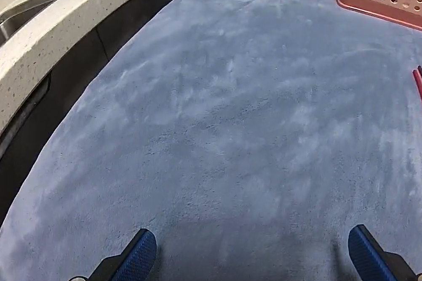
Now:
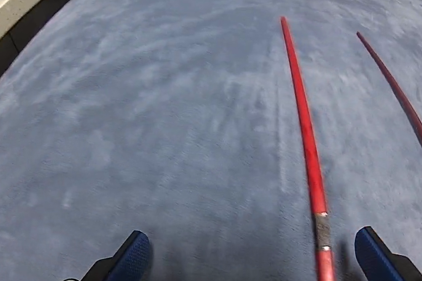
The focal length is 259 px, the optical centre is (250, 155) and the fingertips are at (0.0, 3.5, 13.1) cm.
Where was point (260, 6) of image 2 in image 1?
[386, 51]
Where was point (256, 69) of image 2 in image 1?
[401, 127]
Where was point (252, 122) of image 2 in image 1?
[405, 184]
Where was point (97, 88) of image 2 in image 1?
[244, 123]
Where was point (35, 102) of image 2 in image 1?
[155, 122]
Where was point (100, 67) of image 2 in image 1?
[239, 96]
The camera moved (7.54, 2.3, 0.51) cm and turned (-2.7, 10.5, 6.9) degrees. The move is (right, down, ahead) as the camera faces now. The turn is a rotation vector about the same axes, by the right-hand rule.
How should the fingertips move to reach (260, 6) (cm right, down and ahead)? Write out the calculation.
Match in image 1: (386, 51)
Lens distortion: too large to triangulate
Estimated depth ≈ 24.9 cm
Right of the camera ≈ 1.2 cm
Down from the camera ≈ -16.3 cm
Offset = (right, down, depth) - fingertips = (1.2, -16.3, 24.9) - (0.0, 3.5, 13.1) = (1.2, -19.8, 11.8) cm
Between the fingers? no
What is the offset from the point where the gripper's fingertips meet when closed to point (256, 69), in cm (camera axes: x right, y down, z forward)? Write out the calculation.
Match in image 1: (401, 127)
Lens distortion: too large to triangulate
Estimated depth ≈ 18.9 cm
Right of the camera ≈ 0.5 cm
Down from the camera ≈ -6.5 cm
Offset = (right, down, depth) - fingertips = (0.5, -6.5, 18.9) - (0.0, 3.5, 13.1) = (0.5, -10.0, 5.8) cm
Between the fingers? no
